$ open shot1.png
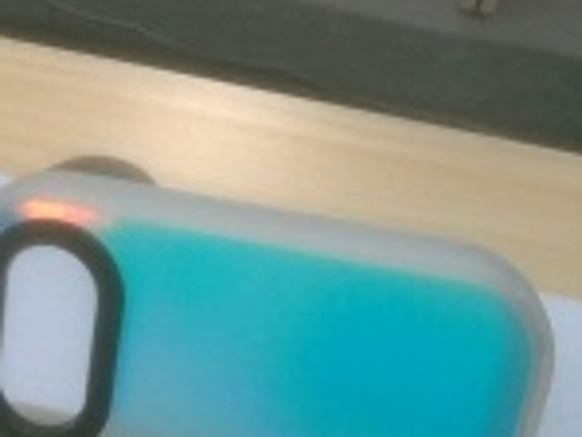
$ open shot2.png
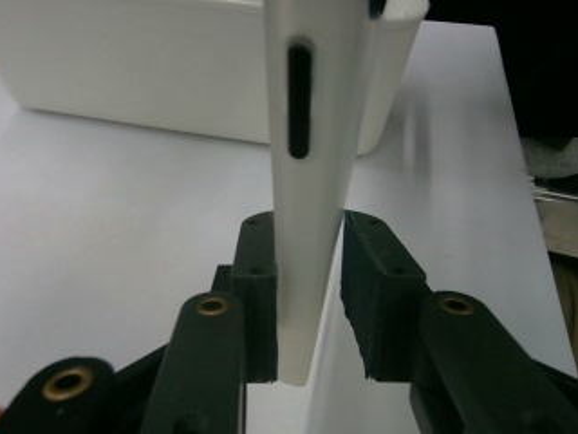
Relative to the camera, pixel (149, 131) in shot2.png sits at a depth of 10.8 in.
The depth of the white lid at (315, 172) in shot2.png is 2.6 in.
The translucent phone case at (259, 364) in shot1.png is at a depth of 4.4 in.
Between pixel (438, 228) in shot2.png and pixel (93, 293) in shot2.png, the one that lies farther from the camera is pixel (438, 228) in shot2.png.
